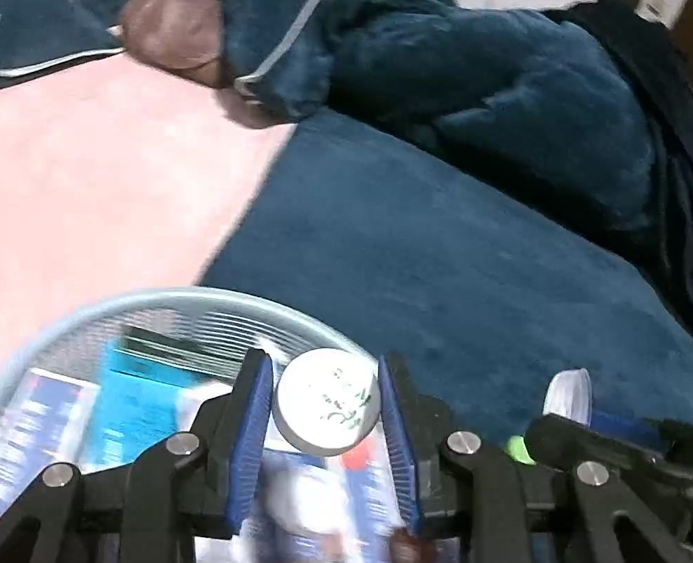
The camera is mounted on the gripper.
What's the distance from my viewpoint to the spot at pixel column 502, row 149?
It's 26.3 inches away.

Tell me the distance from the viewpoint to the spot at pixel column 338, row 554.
Depth: 6.3 inches.

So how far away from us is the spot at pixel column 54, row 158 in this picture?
15.2 inches from the camera.

